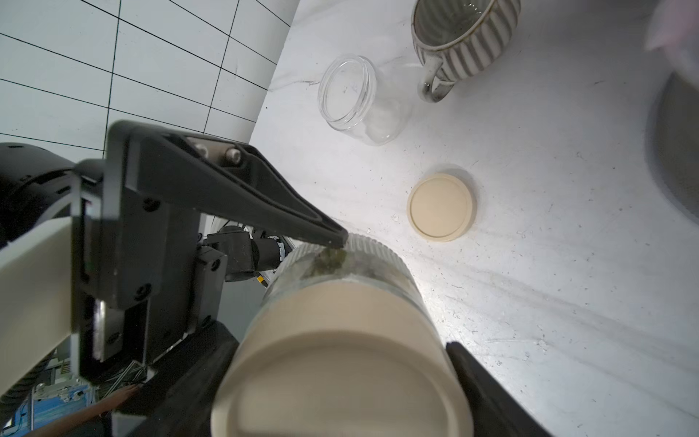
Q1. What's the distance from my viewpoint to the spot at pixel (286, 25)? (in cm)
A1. Somewhere near 56.3 cm.

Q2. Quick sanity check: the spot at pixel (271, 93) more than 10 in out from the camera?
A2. yes

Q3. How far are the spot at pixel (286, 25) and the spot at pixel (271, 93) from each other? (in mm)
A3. Roughly 145 mm in a straight line.

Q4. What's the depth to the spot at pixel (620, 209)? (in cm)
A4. The depth is 21.7 cm.

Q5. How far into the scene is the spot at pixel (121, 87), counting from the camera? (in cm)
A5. The spot at pixel (121, 87) sits about 45.3 cm away.

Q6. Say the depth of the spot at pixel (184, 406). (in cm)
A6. The camera is 6.5 cm from the spot at pixel (184, 406).

